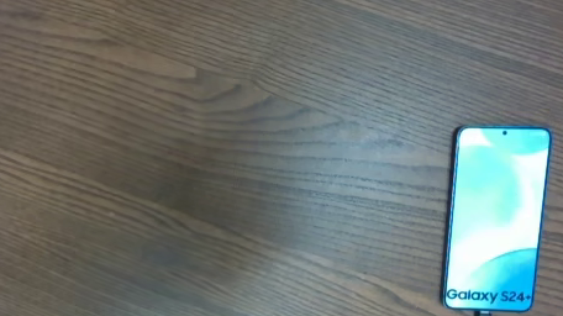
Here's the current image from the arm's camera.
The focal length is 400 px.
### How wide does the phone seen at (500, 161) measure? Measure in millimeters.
75 mm

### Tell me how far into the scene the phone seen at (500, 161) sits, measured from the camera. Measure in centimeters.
33.0 cm

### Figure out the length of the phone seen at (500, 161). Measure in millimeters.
156 mm

